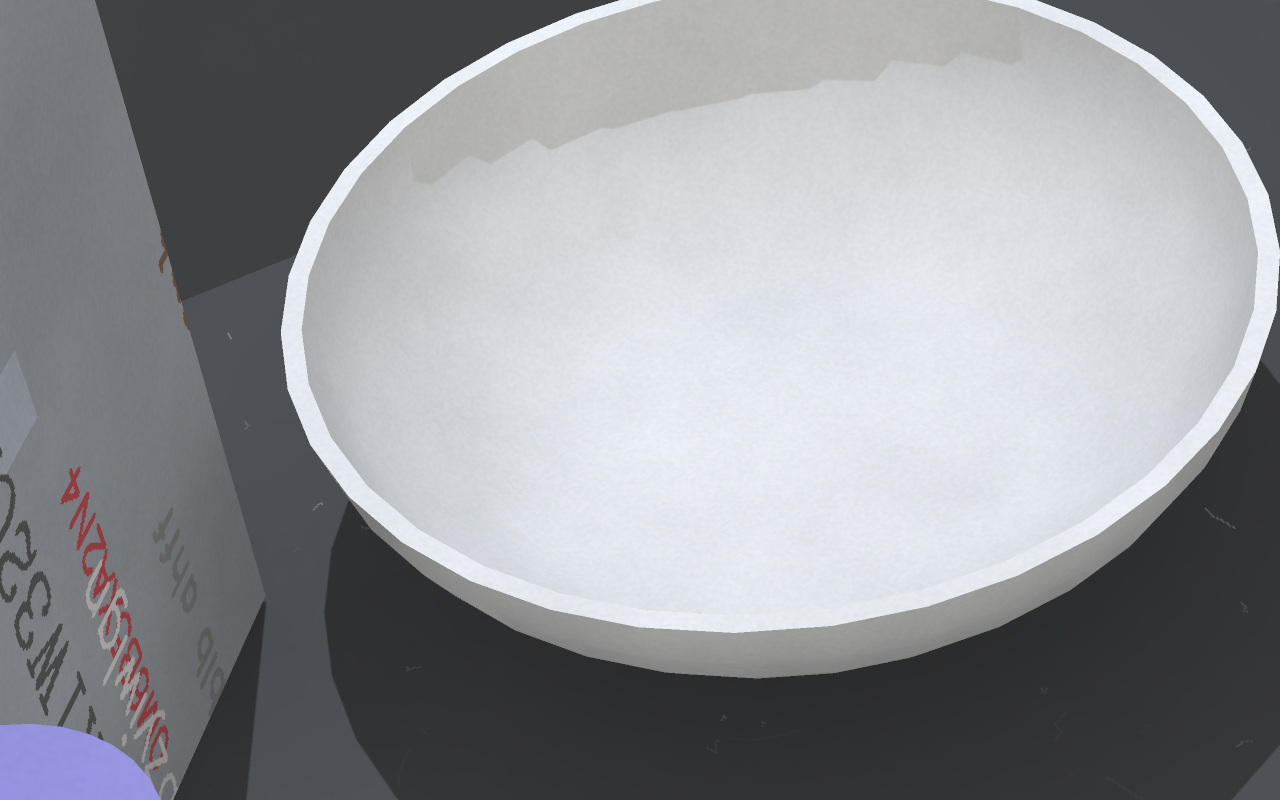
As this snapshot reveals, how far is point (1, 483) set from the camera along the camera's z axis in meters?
0.385

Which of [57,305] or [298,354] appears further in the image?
[298,354]

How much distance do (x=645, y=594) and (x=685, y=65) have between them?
9.6cm

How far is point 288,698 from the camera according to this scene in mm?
456

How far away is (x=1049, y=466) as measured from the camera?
0.466 m

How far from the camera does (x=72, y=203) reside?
1.301 feet

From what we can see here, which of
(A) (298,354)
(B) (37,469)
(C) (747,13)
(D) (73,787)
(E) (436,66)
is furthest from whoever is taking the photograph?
(E) (436,66)

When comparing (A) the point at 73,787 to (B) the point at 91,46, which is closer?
(A) the point at 73,787

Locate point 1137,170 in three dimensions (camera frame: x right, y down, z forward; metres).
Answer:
(0.075, -0.034, 0.481)

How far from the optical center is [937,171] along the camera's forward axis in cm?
50.3

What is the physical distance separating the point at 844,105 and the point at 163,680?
0.147 m

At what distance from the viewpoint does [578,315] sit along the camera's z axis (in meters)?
0.499

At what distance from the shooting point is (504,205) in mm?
500

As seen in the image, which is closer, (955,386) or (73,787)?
(73,787)

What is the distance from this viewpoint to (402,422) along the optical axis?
18.53 inches

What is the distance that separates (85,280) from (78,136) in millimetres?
18

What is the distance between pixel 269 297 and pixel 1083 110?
13.5 centimetres

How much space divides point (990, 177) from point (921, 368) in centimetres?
3.5

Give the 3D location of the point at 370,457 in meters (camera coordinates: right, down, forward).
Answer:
(-0.038, 0.008, 0.457)

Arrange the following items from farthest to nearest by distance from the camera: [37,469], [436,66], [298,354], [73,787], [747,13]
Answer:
[436,66]
[747,13]
[298,354]
[37,469]
[73,787]

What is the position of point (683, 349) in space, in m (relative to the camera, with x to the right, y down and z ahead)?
(0.007, -0.008, 0.494)

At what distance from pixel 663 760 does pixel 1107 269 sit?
10.5cm

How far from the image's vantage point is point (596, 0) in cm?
94.2
